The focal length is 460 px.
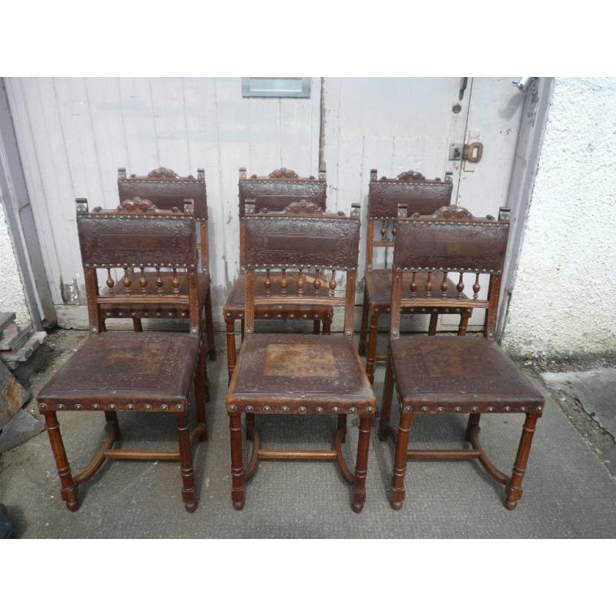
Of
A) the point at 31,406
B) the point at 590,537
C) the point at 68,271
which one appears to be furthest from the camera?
the point at 68,271

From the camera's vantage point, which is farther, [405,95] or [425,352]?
[405,95]

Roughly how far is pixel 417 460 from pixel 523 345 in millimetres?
1478

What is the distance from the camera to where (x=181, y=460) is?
1.95 m

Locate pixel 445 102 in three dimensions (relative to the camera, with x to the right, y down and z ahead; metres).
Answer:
(0.90, -1.35, 2.99)

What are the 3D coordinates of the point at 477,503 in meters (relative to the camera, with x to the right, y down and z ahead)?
(0.78, 0.90, 2.11)

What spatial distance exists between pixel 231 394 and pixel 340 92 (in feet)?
7.13

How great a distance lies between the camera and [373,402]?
175 cm

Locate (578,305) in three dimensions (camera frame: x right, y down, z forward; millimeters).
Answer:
(1904, -19, 3203)

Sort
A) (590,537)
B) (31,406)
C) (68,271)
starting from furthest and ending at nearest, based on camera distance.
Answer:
(68,271) → (31,406) → (590,537)

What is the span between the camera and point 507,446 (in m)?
2.49

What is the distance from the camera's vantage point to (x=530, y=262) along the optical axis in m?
3.07

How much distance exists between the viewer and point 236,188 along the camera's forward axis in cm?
317

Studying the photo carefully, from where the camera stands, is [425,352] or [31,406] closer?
[425,352]

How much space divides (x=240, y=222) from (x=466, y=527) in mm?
2051

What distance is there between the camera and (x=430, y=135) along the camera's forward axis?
10.1 ft

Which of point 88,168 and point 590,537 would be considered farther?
point 88,168

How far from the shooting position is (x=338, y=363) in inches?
77.4

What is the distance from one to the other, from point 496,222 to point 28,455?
259 centimetres

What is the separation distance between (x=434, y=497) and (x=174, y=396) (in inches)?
50.8

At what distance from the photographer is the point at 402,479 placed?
2.02 metres

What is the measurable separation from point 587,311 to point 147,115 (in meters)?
3.30

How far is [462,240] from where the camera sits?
6.88 feet
